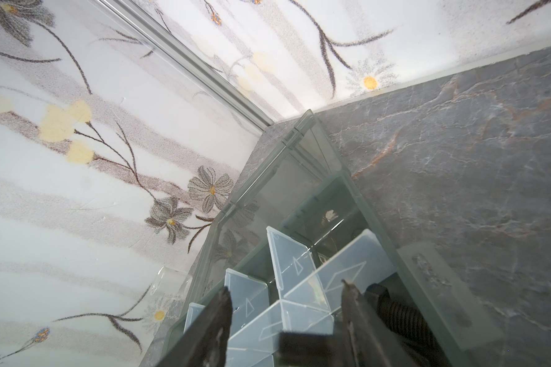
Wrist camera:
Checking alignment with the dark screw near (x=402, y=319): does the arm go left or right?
right

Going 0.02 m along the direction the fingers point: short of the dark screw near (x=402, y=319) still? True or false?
false

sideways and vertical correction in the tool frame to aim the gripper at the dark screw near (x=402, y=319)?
right 0.067 m; down 0.031 m

